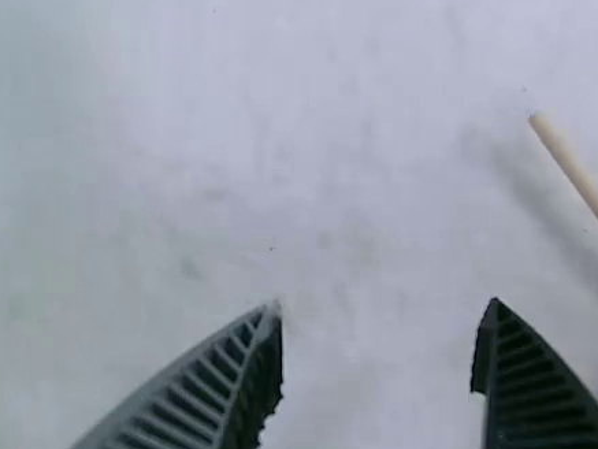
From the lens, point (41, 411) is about 6.4 inches away.
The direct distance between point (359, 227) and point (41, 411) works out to 3.7 inches.
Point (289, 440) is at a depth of 6.2 inches.
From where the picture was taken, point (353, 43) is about 6.2 inches away.
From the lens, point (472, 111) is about 6.1 inches away.
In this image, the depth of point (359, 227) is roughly 6.2 inches.
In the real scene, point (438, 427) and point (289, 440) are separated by 1.4 inches, point to point.
